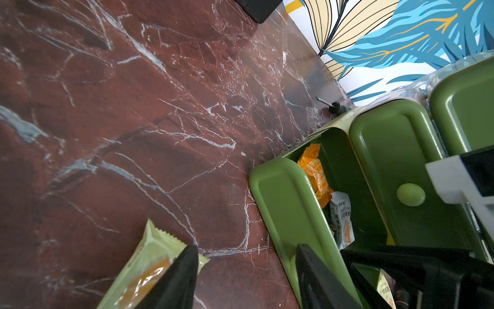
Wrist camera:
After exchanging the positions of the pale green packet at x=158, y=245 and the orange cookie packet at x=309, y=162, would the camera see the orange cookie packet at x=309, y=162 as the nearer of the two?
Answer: yes
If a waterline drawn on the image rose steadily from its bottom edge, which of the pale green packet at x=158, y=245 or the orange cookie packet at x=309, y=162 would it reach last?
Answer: the orange cookie packet
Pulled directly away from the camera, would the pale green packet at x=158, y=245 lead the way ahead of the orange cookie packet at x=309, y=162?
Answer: no
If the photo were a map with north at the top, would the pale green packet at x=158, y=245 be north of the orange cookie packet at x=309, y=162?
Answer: no
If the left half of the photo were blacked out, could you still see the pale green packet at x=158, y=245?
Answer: no
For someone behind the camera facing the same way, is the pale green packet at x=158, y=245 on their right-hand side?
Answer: no
